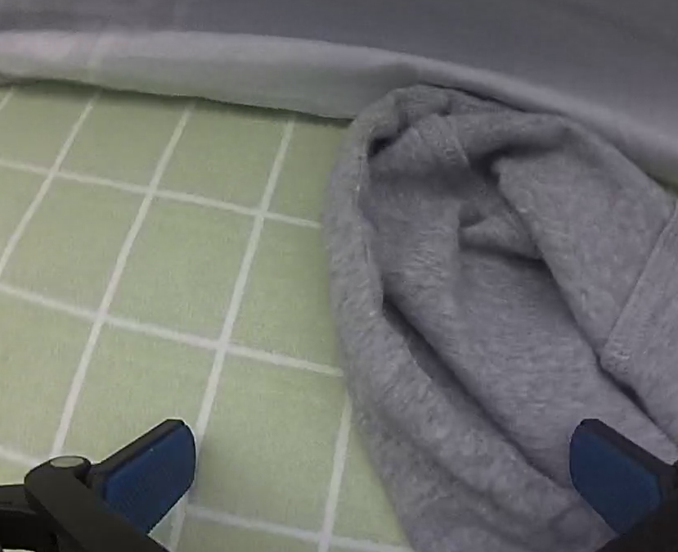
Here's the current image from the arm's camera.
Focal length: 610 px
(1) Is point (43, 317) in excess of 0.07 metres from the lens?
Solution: yes
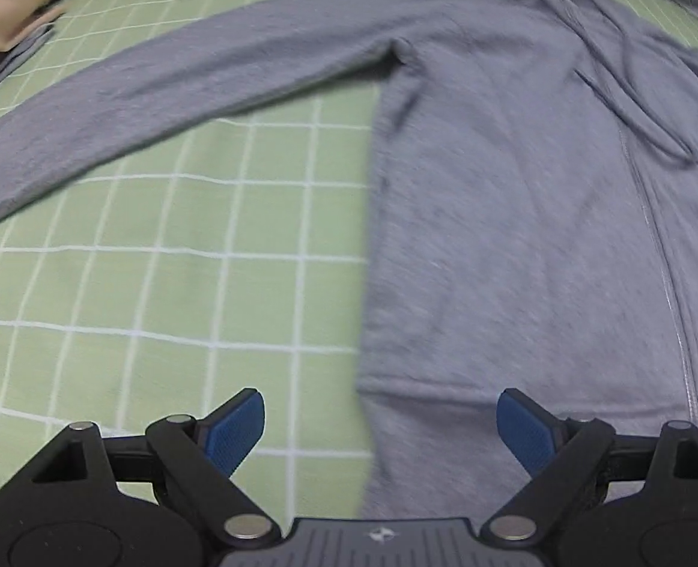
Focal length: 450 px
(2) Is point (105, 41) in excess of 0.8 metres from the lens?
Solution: no
